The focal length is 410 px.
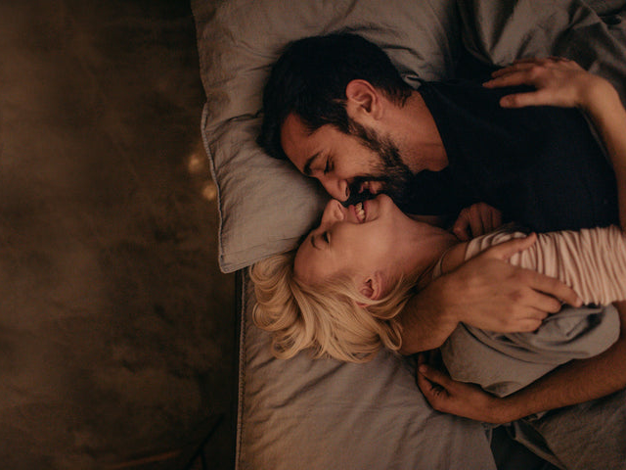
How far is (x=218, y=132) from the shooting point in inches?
52.7

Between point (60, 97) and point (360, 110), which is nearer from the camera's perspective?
point (360, 110)

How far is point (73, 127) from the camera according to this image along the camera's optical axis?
6.66 feet

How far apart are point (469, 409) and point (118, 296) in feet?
4.83

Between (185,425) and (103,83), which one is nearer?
(185,425)

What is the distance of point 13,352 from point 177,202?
93cm

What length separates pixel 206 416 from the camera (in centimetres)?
168

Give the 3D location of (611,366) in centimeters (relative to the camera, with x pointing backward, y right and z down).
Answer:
(-90, 67, 29)

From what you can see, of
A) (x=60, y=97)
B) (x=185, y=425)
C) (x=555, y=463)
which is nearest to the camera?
(x=555, y=463)

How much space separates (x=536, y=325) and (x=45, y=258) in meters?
1.95

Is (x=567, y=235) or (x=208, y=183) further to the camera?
(x=208, y=183)

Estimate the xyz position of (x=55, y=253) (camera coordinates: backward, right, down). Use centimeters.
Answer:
(-188, -115, 8)

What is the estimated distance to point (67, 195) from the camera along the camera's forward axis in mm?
1941

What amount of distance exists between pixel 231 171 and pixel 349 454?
857 millimetres

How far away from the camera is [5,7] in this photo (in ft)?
7.29

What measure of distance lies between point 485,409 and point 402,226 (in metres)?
0.52

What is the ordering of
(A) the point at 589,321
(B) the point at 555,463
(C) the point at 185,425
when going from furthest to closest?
1. (C) the point at 185,425
2. (B) the point at 555,463
3. (A) the point at 589,321

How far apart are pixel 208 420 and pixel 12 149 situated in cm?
158

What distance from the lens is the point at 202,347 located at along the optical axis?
1.76 metres

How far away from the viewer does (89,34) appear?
215cm

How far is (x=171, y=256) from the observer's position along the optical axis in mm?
1866

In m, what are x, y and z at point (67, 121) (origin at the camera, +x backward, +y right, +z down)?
(-2.04, -1.19, -0.55)

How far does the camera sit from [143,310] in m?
1.81
